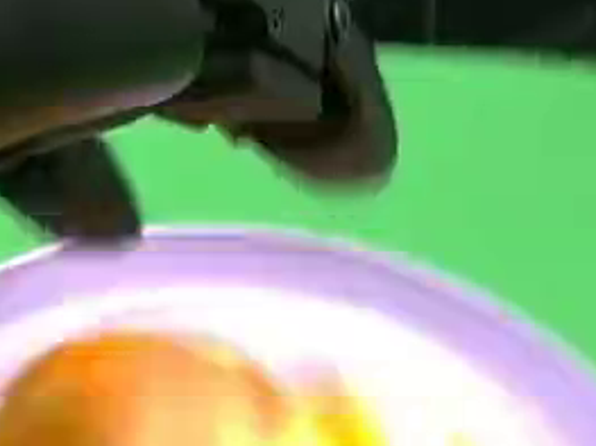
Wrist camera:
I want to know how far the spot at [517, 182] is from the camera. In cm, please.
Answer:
It's 37.4 centimeters away.
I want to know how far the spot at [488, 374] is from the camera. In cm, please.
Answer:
It's 25.0 centimeters away.
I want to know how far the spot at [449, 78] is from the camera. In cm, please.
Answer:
It's 46.5 centimeters away.
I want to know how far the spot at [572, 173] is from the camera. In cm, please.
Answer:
It's 38.7 centimeters away.
